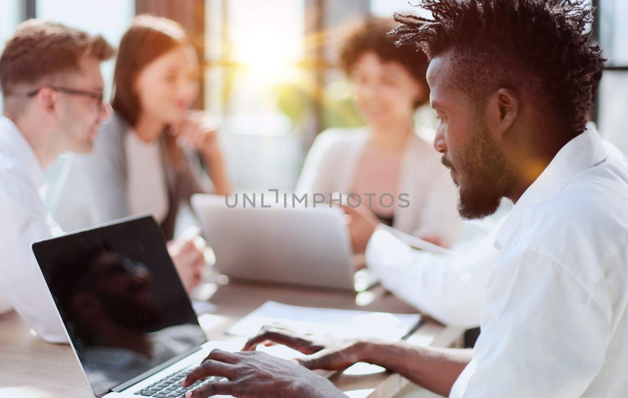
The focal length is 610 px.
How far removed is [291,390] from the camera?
91 cm

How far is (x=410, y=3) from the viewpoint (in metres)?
1.11

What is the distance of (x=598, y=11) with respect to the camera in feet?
8.19

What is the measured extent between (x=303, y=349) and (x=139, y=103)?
1519 mm

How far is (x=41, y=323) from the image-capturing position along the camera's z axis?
1.26 meters

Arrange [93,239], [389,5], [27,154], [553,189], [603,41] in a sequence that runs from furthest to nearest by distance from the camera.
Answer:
1. [389,5]
2. [603,41]
3. [27,154]
4. [93,239]
5. [553,189]

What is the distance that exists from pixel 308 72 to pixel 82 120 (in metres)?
1.81

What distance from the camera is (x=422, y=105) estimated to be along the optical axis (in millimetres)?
2569

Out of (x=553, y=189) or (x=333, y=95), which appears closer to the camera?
(x=553, y=189)

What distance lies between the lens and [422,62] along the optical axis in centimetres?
240

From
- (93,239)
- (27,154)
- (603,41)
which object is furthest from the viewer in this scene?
(603,41)

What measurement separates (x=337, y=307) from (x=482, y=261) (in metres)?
0.39

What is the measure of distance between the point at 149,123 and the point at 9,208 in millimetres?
1182

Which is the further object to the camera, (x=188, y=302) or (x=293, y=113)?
(x=293, y=113)

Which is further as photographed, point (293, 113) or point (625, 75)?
point (293, 113)

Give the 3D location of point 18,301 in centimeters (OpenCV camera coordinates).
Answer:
(-62, 22, 128)

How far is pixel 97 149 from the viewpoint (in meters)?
2.22

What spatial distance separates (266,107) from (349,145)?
1.28 m

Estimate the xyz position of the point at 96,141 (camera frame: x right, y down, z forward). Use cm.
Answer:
(-80, -21, 223)

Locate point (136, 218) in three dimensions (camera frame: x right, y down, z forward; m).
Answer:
(-0.38, 0.04, 1.30)

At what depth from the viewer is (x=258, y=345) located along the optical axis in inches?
47.2

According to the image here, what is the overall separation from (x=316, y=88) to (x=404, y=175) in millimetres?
1120

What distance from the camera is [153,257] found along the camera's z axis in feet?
4.26
